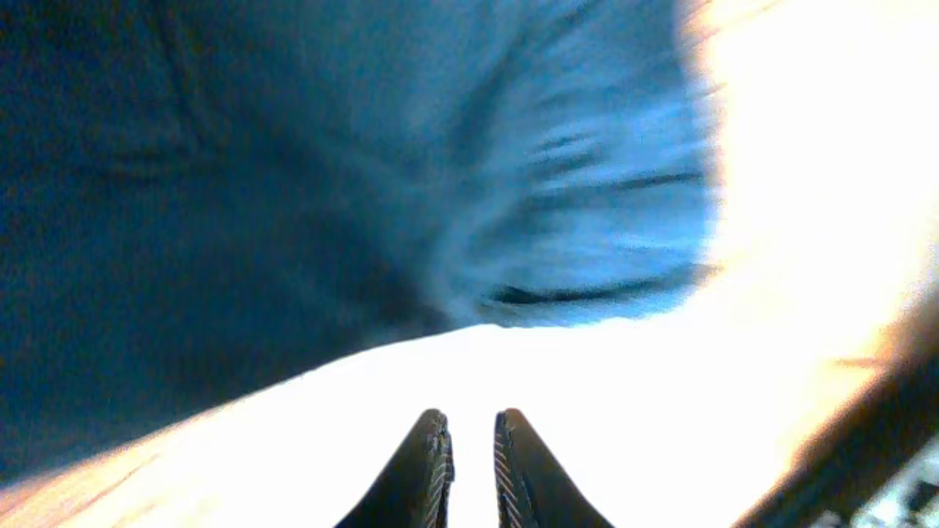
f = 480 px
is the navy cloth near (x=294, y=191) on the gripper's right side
nope
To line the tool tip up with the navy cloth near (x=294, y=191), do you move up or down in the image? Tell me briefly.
Up, in the image.
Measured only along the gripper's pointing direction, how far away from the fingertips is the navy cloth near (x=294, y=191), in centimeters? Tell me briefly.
Roughly 3.7 cm ahead of the tips.
